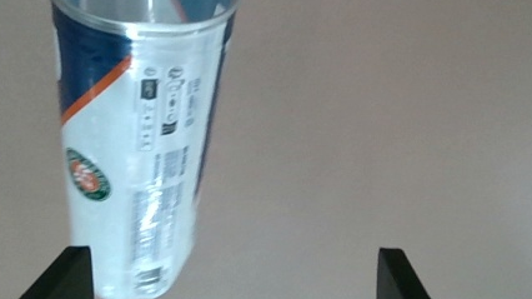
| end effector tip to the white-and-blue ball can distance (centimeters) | 7 |
